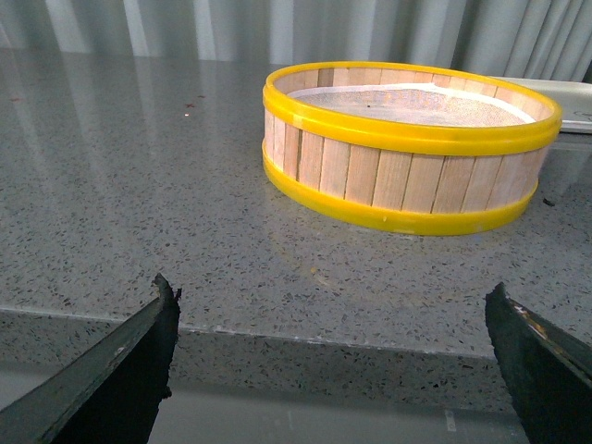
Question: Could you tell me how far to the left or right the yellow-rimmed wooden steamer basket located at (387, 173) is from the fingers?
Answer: The off-center distance of the yellow-rimmed wooden steamer basket located at (387, 173) from the gripper centerline is 44 mm to the right.

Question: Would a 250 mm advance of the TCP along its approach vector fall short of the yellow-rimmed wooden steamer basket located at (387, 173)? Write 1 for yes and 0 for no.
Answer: 0

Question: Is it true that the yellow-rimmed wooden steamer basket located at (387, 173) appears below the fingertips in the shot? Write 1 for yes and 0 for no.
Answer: 0.

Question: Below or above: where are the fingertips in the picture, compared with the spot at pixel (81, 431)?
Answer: In the picture, the fingertips are above the spot at pixel (81, 431).

